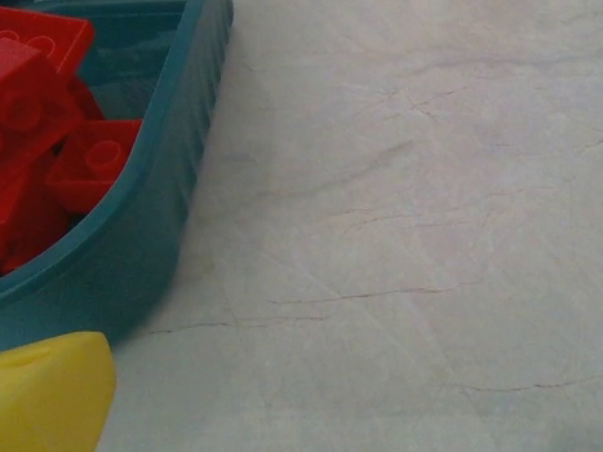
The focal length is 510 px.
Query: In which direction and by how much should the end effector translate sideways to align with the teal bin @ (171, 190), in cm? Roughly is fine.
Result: Approximately 6 centimetres left.
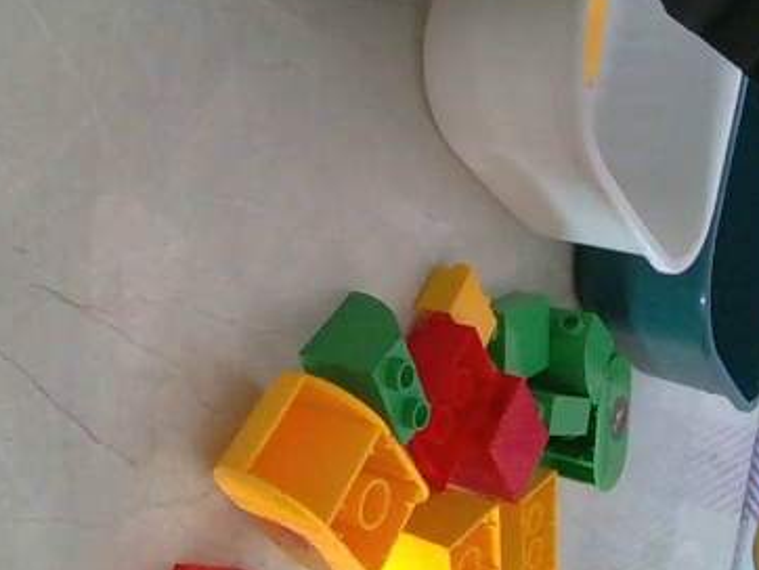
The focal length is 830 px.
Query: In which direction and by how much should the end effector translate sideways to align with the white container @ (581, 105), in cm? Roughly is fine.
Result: Approximately 7 centimetres right.
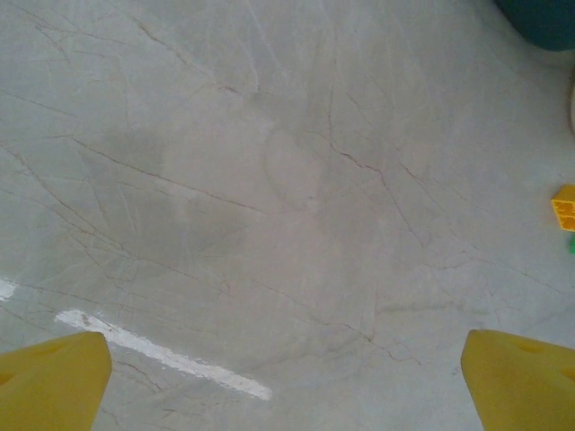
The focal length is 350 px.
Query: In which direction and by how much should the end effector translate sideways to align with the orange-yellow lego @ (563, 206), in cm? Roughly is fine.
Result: Approximately 21 centimetres right.
